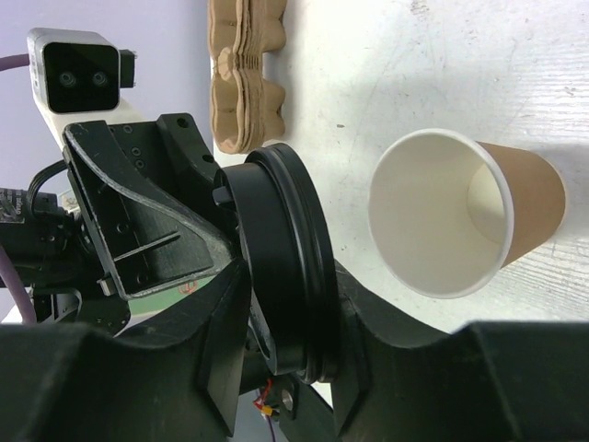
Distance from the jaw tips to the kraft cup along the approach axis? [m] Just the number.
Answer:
0.089
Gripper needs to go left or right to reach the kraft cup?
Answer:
right
